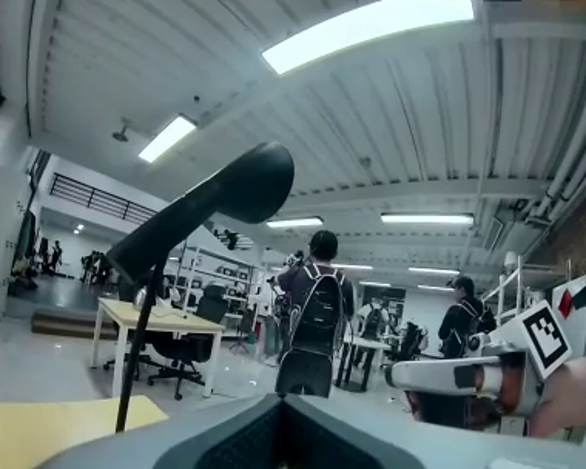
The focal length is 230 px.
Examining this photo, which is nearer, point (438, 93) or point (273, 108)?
point (438, 93)

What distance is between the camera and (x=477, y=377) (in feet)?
0.502

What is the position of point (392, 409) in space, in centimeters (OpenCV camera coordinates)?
(135.3, 221.4, 239.0)

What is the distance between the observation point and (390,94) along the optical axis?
1834 mm

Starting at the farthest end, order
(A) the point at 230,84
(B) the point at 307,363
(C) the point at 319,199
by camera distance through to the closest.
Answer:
(C) the point at 319,199 > (A) the point at 230,84 > (B) the point at 307,363

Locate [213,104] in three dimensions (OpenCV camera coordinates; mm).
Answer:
(-783, -1362, 2236)

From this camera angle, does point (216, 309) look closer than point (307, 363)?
No

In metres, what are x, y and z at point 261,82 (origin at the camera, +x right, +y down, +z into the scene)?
(-0.255, -1.341, 1.919)

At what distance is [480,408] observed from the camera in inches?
5.98

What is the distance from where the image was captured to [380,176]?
3.018m

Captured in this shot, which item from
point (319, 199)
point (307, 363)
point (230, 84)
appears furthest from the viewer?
point (319, 199)

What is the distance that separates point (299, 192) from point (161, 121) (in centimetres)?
225.9

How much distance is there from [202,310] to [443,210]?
3661 millimetres

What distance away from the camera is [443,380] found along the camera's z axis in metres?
0.161

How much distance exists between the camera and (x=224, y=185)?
323mm

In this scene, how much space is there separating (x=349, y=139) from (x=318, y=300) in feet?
6.083

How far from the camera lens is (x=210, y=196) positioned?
30.5 cm

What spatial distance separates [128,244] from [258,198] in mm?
193

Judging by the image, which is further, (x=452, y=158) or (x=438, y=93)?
(x=452, y=158)

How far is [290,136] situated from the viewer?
262.8 cm

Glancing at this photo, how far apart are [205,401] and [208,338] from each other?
64.1cm

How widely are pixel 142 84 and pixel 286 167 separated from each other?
257.8 cm

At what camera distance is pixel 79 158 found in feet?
9.663
